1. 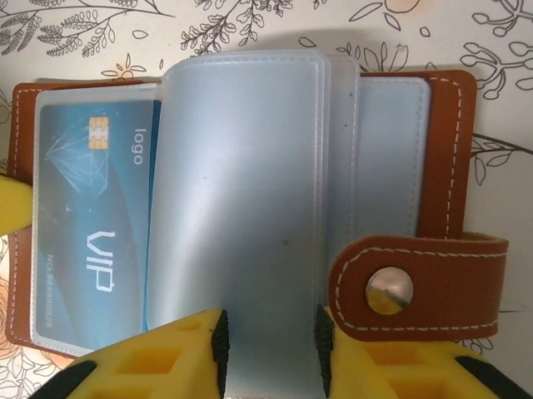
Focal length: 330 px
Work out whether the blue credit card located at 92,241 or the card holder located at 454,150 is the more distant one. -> the blue credit card
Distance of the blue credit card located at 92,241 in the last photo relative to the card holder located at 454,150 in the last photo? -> 11.4 centimeters
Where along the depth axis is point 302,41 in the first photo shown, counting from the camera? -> 9.7 centimeters
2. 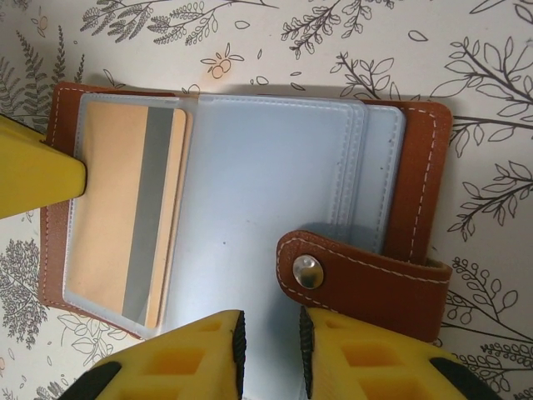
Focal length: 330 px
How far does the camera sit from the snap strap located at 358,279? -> 8.0 centimeters
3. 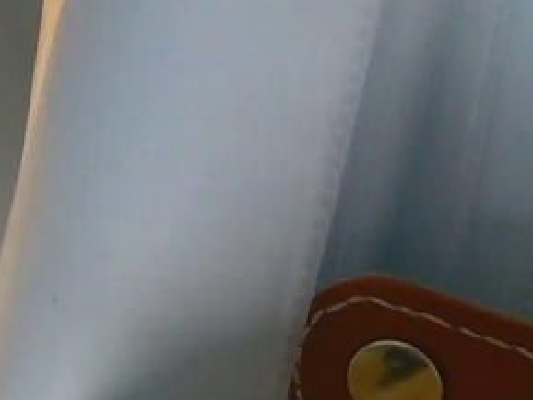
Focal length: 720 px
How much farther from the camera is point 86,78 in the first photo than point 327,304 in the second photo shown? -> 3.9 centimeters
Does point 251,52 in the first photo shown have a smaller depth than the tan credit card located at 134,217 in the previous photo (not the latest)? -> yes
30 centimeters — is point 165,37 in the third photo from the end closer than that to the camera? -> yes
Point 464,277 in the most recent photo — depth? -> 9.2 centimeters
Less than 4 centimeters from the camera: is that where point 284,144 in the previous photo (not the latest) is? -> no
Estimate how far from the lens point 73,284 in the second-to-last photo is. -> 15.3 centimeters
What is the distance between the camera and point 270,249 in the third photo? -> 8.4 centimeters
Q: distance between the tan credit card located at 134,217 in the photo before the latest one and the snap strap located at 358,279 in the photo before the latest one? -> 9.2 centimeters
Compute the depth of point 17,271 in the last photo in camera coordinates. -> 10.0 centimeters
